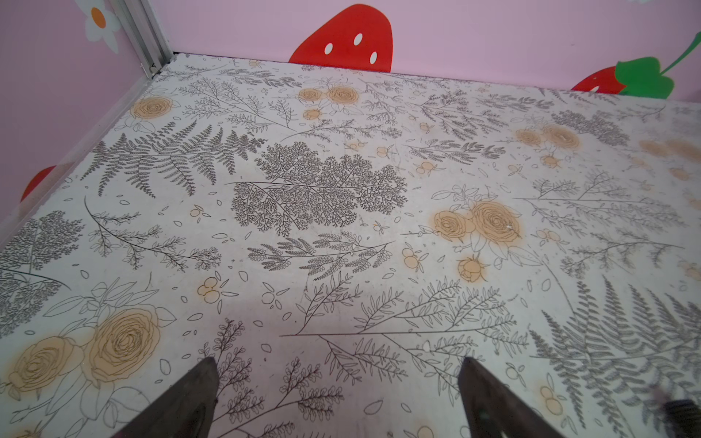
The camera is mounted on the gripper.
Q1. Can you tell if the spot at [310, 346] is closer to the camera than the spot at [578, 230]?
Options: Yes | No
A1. Yes

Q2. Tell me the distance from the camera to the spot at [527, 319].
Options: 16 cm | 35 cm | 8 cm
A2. 16 cm

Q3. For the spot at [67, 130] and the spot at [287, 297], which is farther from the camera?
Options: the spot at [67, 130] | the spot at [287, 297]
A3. the spot at [67, 130]

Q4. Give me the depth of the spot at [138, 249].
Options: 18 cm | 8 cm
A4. 18 cm

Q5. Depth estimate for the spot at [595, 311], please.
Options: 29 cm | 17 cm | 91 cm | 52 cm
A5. 17 cm

